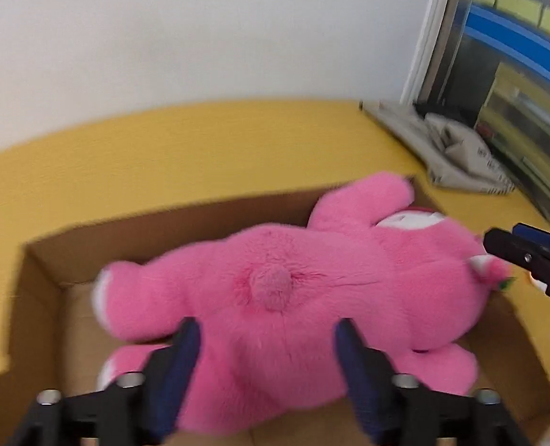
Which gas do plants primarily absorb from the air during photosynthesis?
Carbon dioxide
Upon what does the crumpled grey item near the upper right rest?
The yellow surface
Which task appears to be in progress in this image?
Picking up or placing a plush toy
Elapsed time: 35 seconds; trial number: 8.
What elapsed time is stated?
35 seconds
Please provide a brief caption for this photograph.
Gripper above a boxed soft toy
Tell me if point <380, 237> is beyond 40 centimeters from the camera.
No.
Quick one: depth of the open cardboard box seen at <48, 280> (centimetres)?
About 23.0 centimeters.
